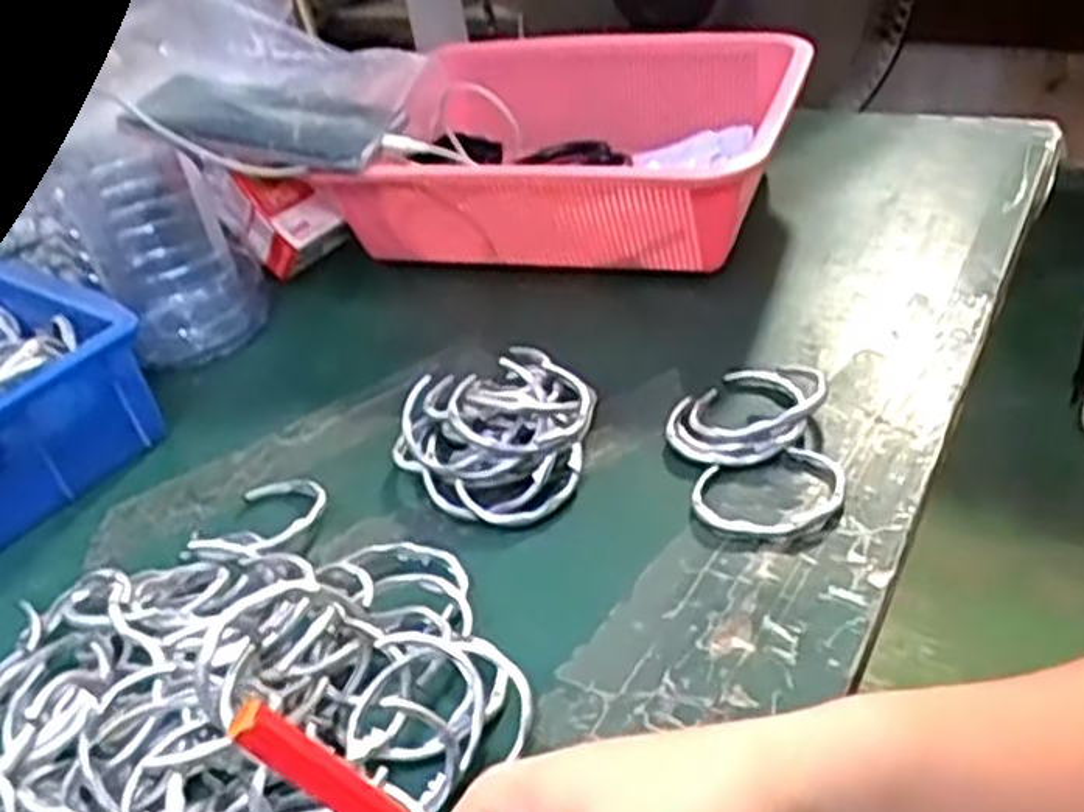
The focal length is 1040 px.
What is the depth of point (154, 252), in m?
0.593
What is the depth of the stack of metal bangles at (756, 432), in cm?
50.8
